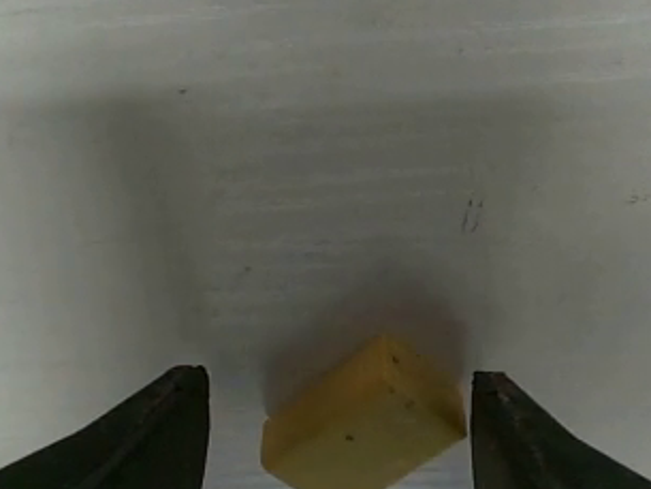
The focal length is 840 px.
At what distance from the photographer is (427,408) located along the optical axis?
14.6 cm

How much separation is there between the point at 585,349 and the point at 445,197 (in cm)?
4.3

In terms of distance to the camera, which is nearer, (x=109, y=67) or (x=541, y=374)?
(x=109, y=67)

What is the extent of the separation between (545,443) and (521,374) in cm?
5.3

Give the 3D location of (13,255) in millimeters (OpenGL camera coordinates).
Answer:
(-52, -2, -144)

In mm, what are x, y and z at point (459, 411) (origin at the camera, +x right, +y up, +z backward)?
(25, -31, -153)

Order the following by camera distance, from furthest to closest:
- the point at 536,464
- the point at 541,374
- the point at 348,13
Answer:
the point at 541,374 > the point at 348,13 > the point at 536,464

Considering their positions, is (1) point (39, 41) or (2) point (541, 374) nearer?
(1) point (39, 41)

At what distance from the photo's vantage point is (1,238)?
0.142 meters

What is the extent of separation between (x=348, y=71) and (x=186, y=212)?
1.41 inches

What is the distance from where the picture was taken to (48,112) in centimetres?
12.9

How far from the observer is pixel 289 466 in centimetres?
15.4

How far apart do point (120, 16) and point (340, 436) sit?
0.079 meters

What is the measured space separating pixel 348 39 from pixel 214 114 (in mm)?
23

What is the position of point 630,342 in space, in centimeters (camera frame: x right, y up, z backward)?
(5.6, -1.8, -15.1)

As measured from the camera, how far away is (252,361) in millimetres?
156

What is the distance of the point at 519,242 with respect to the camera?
139 mm

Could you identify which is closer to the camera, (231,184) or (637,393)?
(231,184)

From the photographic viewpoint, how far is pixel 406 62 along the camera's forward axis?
0.123 m

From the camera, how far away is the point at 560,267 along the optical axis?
0.142m

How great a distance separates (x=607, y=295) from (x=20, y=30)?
0.339ft

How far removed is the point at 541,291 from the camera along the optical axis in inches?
5.70

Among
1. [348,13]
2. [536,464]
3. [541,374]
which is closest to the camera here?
[536,464]
